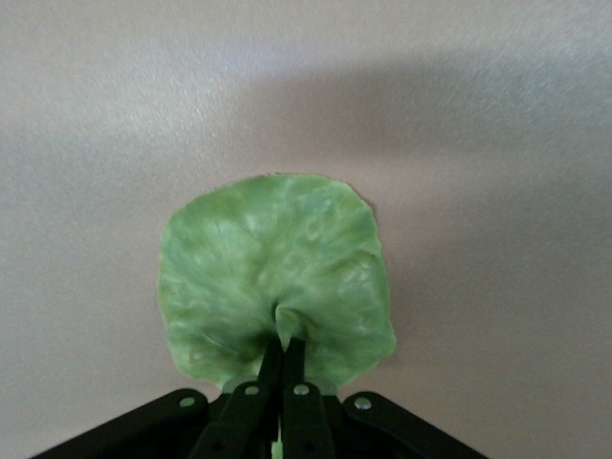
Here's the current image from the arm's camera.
Prompt: The surface at column 580, row 409 or the surface at column 189, row 178, farther from camera? Reply in plain English.
Response: The surface at column 580, row 409, I'd say.

Prompt: Estimate, in the real 3D scene, the distance from the surface at column 189, row 178 to the crinkled lettuce at column 277, row 263. Report lengths in inches. Roughly is fine. Reply in plain English.
Response: Straight line: 2 inches.

Prompt: How far apart, point to point, are the surface at column 65, row 308 and the surface at column 393, row 404 in inches? Roughly is fine. Reply in plain English.
Response: roughly 6 inches

Prompt: Please tell me the depth of the surface at column 336, row 414 as seen from the camera. Report lengths in inches. Roughly is fine. Reply in plain English.
Response: Close to 4 inches.

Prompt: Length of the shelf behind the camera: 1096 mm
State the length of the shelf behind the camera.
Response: The shelf behind the camera is 1096 mm long.

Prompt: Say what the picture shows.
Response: A black gripper is at the lower edge of a green, lettuce-like leaf on a plain greyish-beige surface.

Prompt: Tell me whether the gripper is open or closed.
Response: The gripper's jaws are closed, or very nearly so.

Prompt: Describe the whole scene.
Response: A roundish, wrinkled green piece that looks like a lettuce leaf lies against a plain, slightly shiny greyish-beige surface. The black jaws of a gripper reach in from the bottom of the view and meet at the leaf's lower edge, where it is puckered. Soft shadows and a pale sheen cross the surface behind it.

